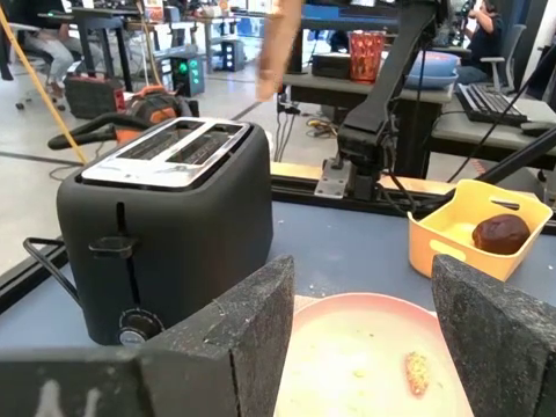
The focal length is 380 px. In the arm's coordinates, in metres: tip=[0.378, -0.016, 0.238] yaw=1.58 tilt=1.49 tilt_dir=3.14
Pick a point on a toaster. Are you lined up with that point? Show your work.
Toaster: at (165, 206)
Where the gripper would land if it went straight down: below the picture
Offset right in the picture ≈ -0.130 m
Offset up in the picture ≈ 0.164 m
Picture right, in the arm's axes = (cos(yaw), sin(yaw)) = (cos(1.58), sin(1.58)) = (-0.009, 1.000)
Picture up, in the arm's axes = (-sin(yaw), cos(yaw)) = (-1.000, -0.009)
Move = offset right · picture right + offset up · picture up = -0.130 · (-0.009, 1.000) + 0.164 · (-1.000, -0.009) = (-0.163, -0.131) m
New position = tip + move = (0.378, -0.016) + (-0.163, -0.131) = (0.215, -0.147) m
Length of the move = √((-0.163)² + (-0.131)²) = 0.209 m
Lined up (within 0.02 m)? 0.209 ≥ 0.02, so no
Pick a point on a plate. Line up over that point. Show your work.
Plate: at (358, 330)
Where the gripper would land if it went straight down: below the picture
Offset right in the picture ≈ 0.034 m
Offset up in the picture ≈ 0.217 m
Picture right, in the arm's axes = (cos(yaw), sin(yaw)) = (cos(1.58), sin(1.58)) = (-0.009, 1.000)
Picture up, in the arm's axes = (-sin(yaw), cos(yaw)) = (-1.000, -0.009)
Move = offset right · picture right + offset up · picture up = 0.034 · (-0.009, 1.000) + 0.217 · (-1.000, -0.009) = (-0.217, 0.032) m
New position = tip + move = (0.378, -0.016) + (-0.217, 0.032) = (0.161, 0.016) m
Length of the move = √((-0.217)² + 0.032²) = 0.219 m
Already lined up (within 0.02 m)? 0.219 ≥ 0.02, so no
